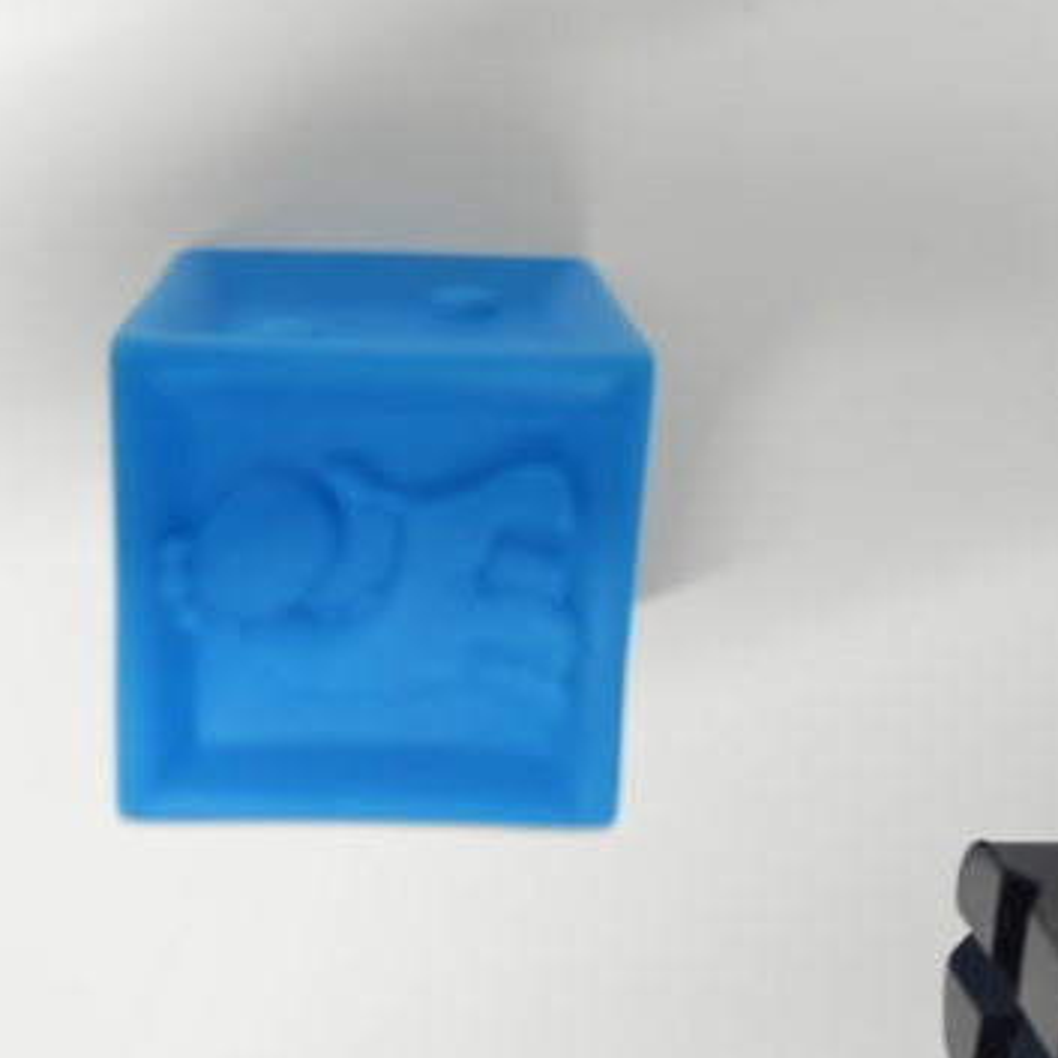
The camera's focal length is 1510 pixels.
Is the blue cube's width under 120 mm? Reply YES or NO. YES
Report the depth value at the blue cube. Answer in a sentence. Its depth is about 154 mm.
